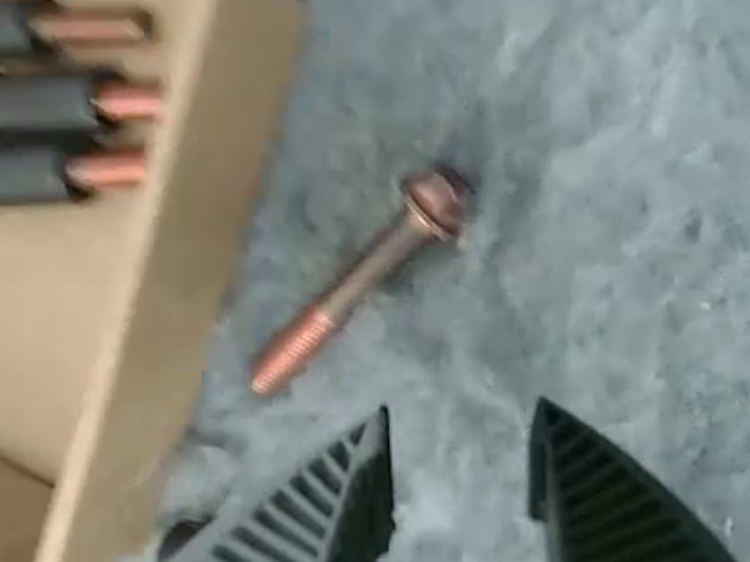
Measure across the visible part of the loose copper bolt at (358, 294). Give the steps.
Actual span ≈ 7.0 cm
Edge pixels: (275, 392), (458, 176)
Span in pixels = √((458 - 275)² + (392 - 176)²) = 283 px
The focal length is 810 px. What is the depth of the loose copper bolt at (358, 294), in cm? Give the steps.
Distance from the camera = focal length · actual span / span in pixels = 810 · 7.0 / 283 = 20.0 cm
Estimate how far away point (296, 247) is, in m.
0.201
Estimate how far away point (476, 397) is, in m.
0.189
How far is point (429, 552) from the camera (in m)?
0.194
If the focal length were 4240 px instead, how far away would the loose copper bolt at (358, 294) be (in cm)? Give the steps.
Distance from the camera = focal length · actual span / span in pixels = 4240 · 7.0 / 283 = 104.9 cm
